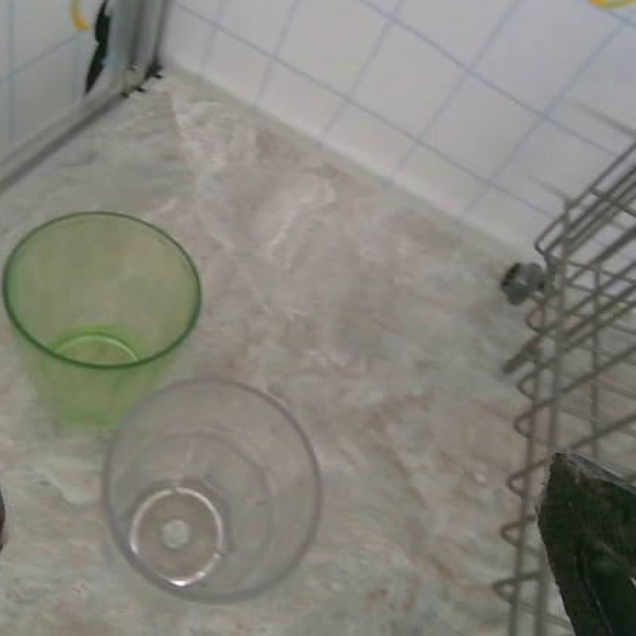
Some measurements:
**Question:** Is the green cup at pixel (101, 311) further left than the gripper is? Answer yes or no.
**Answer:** Yes

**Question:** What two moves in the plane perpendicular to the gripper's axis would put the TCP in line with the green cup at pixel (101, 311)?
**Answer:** 9.7 centimetres to the left, 8.5 centimetres down

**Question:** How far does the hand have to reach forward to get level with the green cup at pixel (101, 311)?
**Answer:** 21.3 centimetres

